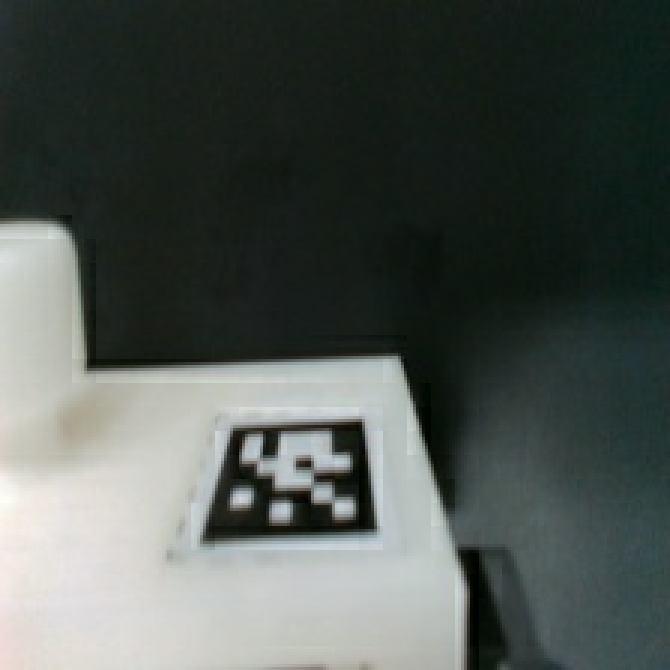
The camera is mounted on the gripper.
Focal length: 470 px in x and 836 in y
Query: Could you estimate how far the surface at <584, 381> is from the camera? Give it in mm. Reply in plain English.
Result: The camera's distance to the surface at <584, 381> comes out to 91 mm.
Query: Please tell me the depth of the surface at <387, 28> as seen from the camera. Give it in mm. Reply in plain English.
Result: The distance between the lens and the surface at <387, 28> is 78 mm.
Query: What's the distance to the surface at <270, 157> from the camera position? Give it in mm. Reply in plain English.
Result: The camera sees the surface at <270, 157> at a depth of 82 mm.
Query: For the log: distance between the surface at <270, 157> and the surface at <387, 28>? Give it in mm. Reply in plain English.
Result: The 3D distance between the surface at <270, 157> and the surface at <387, 28> comes to 23 mm.
